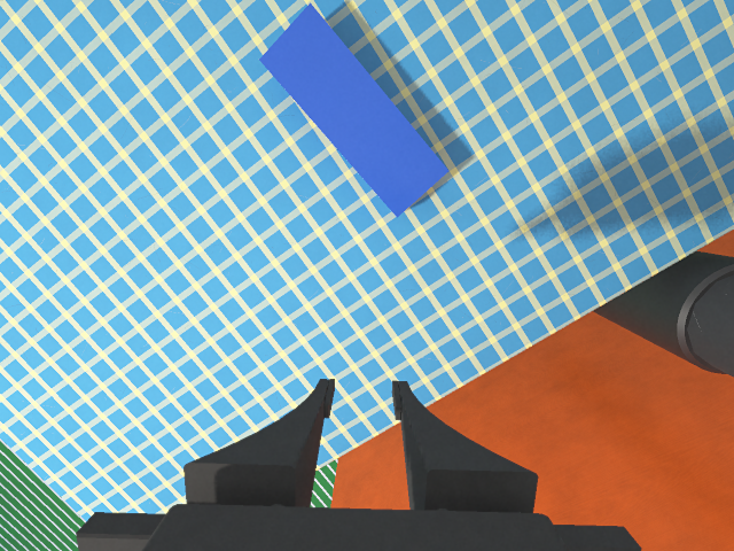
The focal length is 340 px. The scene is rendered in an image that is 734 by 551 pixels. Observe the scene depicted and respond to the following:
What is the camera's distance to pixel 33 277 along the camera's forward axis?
28.3 centimetres

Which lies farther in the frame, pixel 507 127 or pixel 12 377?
pixel 12 377

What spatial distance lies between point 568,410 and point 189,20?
685 millimetres

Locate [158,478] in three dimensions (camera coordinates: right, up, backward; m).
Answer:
(-0.201, -0.195, -0.324)

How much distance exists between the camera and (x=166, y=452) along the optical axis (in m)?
0.318

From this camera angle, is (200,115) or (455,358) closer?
(200,115)

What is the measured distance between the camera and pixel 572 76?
236 millimetres

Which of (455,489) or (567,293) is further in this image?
(567,293)

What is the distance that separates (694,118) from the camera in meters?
0.240

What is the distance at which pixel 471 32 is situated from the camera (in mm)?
232

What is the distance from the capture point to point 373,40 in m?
0.236

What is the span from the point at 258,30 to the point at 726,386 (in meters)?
0.666

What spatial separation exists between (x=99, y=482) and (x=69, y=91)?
35.0 centimetres

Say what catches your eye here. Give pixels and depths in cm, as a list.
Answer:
- block (352, 111): 22.1 cm

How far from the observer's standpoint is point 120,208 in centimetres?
26.8

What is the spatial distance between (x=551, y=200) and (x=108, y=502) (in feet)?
1.612

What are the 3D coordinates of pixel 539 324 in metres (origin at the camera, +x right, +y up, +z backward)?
(0.142, -0.040, -0.277)

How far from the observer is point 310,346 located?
0.947 ft
